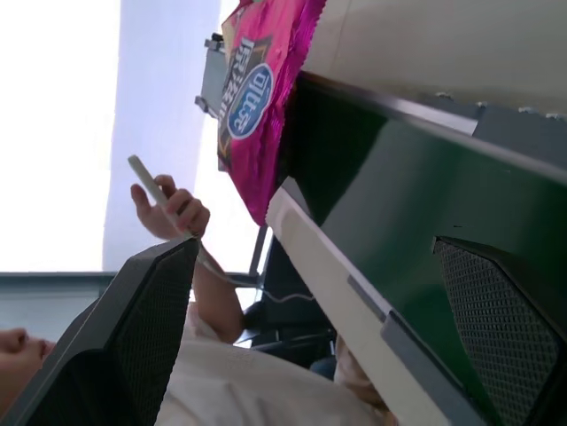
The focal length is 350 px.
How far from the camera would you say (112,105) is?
87.6cm

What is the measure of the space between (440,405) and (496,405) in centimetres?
7.6

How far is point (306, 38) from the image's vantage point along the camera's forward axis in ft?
0.65

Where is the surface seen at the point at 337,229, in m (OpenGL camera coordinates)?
(0.034, -0.009, -0.223)

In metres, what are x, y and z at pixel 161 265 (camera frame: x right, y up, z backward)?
(-0.027, -0.011, -0.077)

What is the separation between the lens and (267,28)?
0.23 metres

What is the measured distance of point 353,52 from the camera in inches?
13.57

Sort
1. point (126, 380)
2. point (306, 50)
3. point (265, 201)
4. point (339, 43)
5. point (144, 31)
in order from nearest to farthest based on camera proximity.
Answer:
point (126, 380) < point (306, 50) < point (265, 201) < point (339, 43) < point (144, 31)

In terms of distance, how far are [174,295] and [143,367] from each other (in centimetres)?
2.0

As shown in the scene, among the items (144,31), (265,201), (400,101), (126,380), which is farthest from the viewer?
(144,31)

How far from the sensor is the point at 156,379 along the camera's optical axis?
7.2 cm

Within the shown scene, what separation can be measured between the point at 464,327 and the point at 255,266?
1.13m

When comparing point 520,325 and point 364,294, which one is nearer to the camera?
point 520,325

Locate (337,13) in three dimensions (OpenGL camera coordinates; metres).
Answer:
(0.057, 0.216, -0.370)

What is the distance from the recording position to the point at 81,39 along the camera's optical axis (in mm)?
810

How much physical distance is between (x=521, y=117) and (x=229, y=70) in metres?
0.21

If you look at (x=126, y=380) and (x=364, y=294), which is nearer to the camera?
(x=126, y=380)

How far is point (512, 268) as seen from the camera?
0.239ft

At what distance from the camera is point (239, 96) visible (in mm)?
251

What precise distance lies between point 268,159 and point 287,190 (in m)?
0.07

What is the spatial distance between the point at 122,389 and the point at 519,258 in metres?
0.09

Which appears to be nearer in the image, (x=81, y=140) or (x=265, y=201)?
(x=265, y=201)

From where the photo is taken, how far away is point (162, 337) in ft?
0.25
